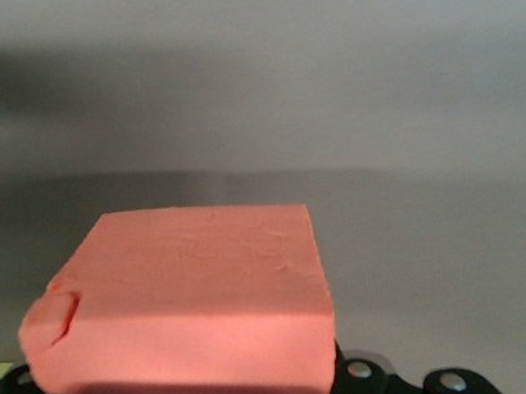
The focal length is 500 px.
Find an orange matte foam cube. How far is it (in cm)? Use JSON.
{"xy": [182, 326], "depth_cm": 9.5}
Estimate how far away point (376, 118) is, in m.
0.210
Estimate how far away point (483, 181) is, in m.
0.215
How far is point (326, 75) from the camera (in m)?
0.206
